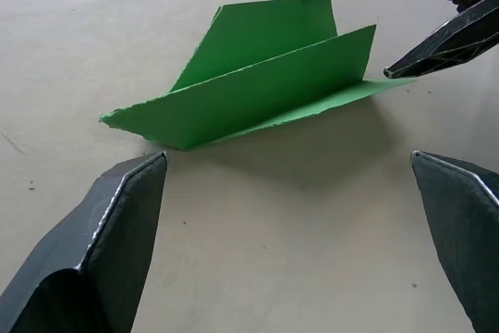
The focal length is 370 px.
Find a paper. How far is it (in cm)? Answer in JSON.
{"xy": [272, 65], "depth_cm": 15.6}
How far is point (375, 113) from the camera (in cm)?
20.9
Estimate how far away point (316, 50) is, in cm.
16.4
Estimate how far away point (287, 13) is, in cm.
19.0
